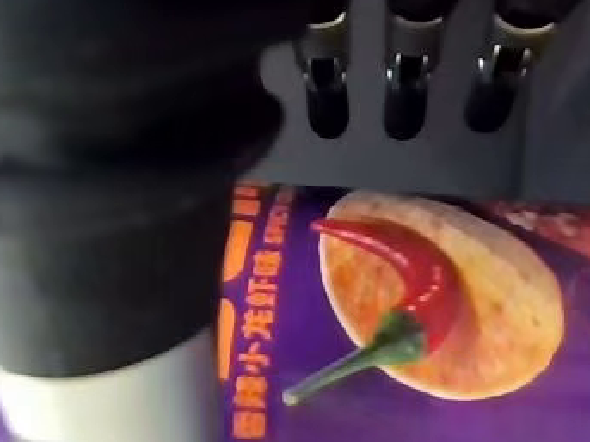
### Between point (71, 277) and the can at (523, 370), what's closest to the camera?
Point (71, 277).

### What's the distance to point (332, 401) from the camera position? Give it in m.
0.088 m.

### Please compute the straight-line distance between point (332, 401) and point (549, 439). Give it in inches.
1.4 in.

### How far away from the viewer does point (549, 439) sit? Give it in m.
0.084 m.

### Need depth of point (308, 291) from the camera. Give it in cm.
9.4 cm.

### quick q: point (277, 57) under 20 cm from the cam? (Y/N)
N.

